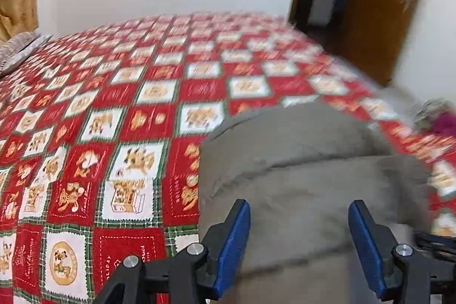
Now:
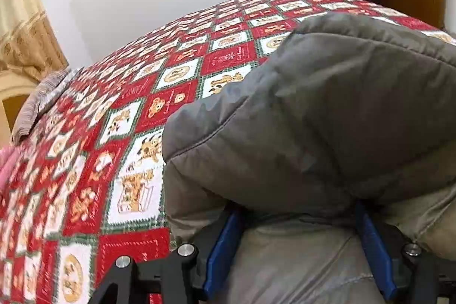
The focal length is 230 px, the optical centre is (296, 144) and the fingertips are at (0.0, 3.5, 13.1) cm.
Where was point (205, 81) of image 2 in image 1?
[183, 109]
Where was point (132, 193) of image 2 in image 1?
[124, 196]
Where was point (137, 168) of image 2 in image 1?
[127, 175]
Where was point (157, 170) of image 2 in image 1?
[148, 182]
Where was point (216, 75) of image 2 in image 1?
[192, 106]
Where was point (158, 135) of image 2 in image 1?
[142, 149]
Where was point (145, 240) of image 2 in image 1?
[142, 236]
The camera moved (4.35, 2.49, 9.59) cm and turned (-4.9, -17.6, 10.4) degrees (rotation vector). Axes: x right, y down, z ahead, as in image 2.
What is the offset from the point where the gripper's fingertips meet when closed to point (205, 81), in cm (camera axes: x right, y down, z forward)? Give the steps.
Match in image 1: (183, 109)
Lens distortion: too large to triangulate
Depth: about 31.5 cm
Right of the camera: about -13.5 cm
Down from the camera: about -9.4 cm
From the fingertips = (right, down, depth) - fingertips = (-13.5, -9.4, 31.5) - (0.0, 3.5, 13.1) = (-13.5, -12.9, 18.4) cm
Would closing now pinch that exact spot? no
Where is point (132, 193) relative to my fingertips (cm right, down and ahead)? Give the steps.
Match in image 1: (124, 196)
Lens distortion: large, but it has little effect on this depth
With the camera's turn undone = (124, 196) rotated by (4.9, 17.6, -10.4) degrees = (226, 189)
Disparity in x = 226 - 132 = 94 px
Pixels from centre = 226 - 296 = -70 px
Depth = (focal length * move right - pixels from centre * move ahead) / disparity = (230 * 4.35 - (-70) * 9.59) / 94 = (1000.5 - (-671.3)) / 94 = 1671.8 / 94 = 17.8 cm
Right of the camera: about -16.0 cm
Down from the camera: about 4.7 cm
From the fingertips = (right, down, depth) - fingertips = (-16.0, 4.7, 17.8) - (0.0, 3.5, 13.1) = (-16.0, 1.2, 4.7) cm
Would closing now pinch that exact spot? no
